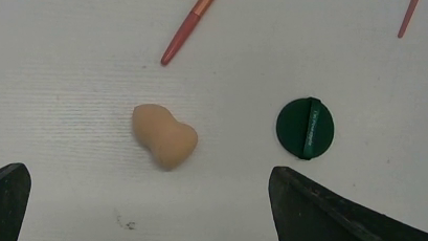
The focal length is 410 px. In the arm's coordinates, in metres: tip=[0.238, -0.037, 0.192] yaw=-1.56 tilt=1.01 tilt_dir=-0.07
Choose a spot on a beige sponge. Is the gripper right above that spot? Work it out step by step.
Beige sponge: pixel (165, 136)
Spot straight below the gripper: (128, 175)
Error right in the image ≈ 0.024 m
Error up in the image ≈ 0.029 m
Image right, in the arm's axes = (cos(yaw), sin(yaw)) = (cos(-1.56), sin(-1.56)) = (0.011, -1.000)
Image up, in the arm's axes = (-sin(yaw), cos(yaw)) = (1.000, 0.011)
Move = error right · image right + error up · image up = 0.024 · (0.011, -1.000) + 0.029 · (1.000, 0.011) = (0.029, -0.024) m
Goal = tip + move = (0.238, -0.037) + (0.029, -0.024) = (0.267, -0.061) m
Distance to move = √(0.029² + (-0.024)²) = 0.038 m
Lined up (within 0.02 m)? 0.038 ≥ 0.02, so no
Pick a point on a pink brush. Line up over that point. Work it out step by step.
Pink brush: pixel (200, 7)
Spot straight below the gripper: (128, 175)
Error right in the image ≈ 0.057 m
Error up in the image ≈ 0.140 m
Image right, in the arm's axes = (cos(yaw), sin(yaw)) = (cos(-1.56), sin(-1.56)) = (0.011, -1.000)
Image up, in the arm's axes = (-sin(yaw), cos(yaw)) = (1.000, 0.011)
Move = error right · image right + error up · image up = 0.057 · (0.011, -1.000) + 0.140 · (1.000, 0.011) = (0.141, -0.055) m
Goal = tip + move = (0.238, -0.037) + (0.141, -0.055) = (0.379, -0.092) m
Distance to move = √(0.141² + (-0.055)²) = 0.151 m
Lined up to begin with (within 0.02 m)? 0.151 ≥ 0.02, so no
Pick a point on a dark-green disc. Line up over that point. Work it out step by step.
Dark-green disc: pixel (305, 128)
Spot straight below the gripper: (128, 175)
Error right in the image ≈ 0.147 m
Error up in the image ≈ 0.040 m
Image right, in the arm's axes = (cos(yaw), sin(yaw)) = (cos(-1.56), sin(-1.56)) = (0.011, -1.000)
Image up, in the arm's axes = (-sin(yaw), cos(yaw)) = (1.000, 0.011)
Move = error right · image right + error up · image up = 0.147 · (0.011, -1.000) + 0.040 · (1.000, 0.011) = (0.042, -0.147) m
Goal = tip + move = (0.238, -0.037) + (0.042, -0.147) = (0.280, -0.184) m
Distance to move = √(0.042² + (-0.147)²) = 0.153 m
Lined up to begin with (within 0.02 m)? 0.153 ≥ 0.02, so no
